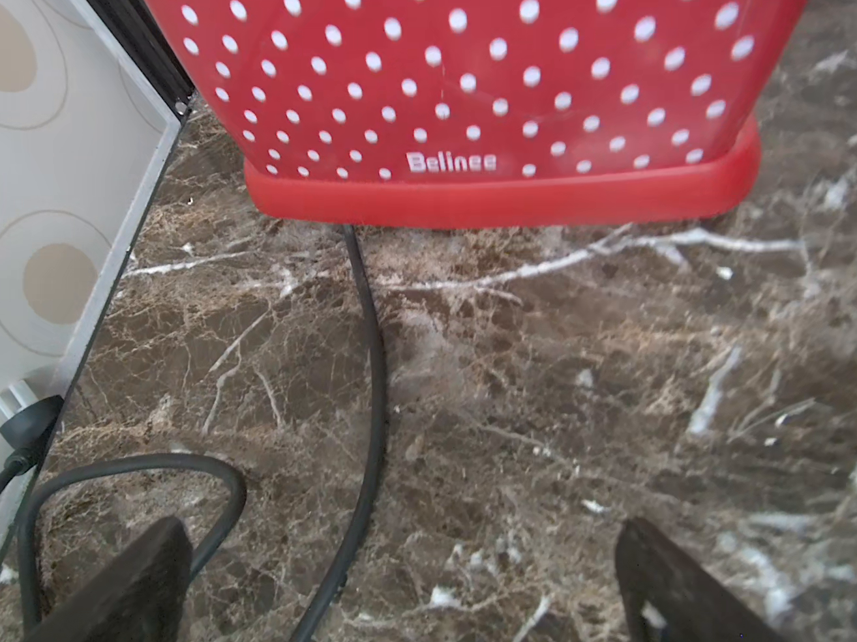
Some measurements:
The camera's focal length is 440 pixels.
estimated depth of the toaster (cm) = 15.8
sideways alignment to the toaster (cm; use signs: + is right) = +2.0
